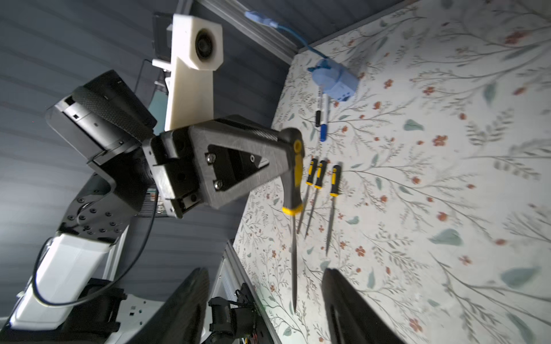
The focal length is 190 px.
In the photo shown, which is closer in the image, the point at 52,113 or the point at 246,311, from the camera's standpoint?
the point at 52,113

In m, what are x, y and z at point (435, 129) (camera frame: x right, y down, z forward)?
(0.249, -0.054, 0.284)

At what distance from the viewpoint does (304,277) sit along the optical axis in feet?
1.387

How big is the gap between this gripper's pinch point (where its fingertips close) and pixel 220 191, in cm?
7.9

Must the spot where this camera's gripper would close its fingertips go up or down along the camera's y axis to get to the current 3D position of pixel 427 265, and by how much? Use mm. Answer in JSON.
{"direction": "down", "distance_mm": 70}

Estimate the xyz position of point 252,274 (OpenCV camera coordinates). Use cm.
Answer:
(-4.3, 30.3, 59.1)

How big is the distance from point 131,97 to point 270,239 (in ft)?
1.533

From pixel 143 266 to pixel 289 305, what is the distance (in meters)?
0.546

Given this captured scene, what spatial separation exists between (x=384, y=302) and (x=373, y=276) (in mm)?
33

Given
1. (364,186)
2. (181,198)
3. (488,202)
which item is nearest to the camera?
(181,198)

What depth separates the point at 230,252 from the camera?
29.92 inches

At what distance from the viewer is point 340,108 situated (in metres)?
0.452

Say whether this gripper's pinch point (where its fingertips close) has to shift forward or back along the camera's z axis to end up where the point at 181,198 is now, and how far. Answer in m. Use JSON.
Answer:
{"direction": "forward", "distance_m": 0.060}

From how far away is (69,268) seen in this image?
25.6 centimetres

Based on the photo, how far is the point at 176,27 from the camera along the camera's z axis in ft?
0.492

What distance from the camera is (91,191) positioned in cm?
21.6

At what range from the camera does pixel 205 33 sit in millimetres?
156

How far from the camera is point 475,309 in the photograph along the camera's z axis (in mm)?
214

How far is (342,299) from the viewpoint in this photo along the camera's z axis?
0.072 meters

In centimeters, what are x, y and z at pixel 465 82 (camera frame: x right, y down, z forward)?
(27.6, -11.1, 26.8)

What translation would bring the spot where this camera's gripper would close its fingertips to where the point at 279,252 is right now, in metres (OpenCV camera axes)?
(0.031, 0.157, 0.417)

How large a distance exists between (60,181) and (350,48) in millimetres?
808

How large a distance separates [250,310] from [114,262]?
0.442 meters

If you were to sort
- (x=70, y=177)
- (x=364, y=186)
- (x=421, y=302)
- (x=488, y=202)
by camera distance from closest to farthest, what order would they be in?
(x=488, y=202), (x=421, y=302), (x=364, y=186), (x=70, y=177)

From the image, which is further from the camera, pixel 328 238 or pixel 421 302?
pixel 328 238

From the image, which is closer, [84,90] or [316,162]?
[84,90]

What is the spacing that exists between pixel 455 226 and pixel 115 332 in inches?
21.16
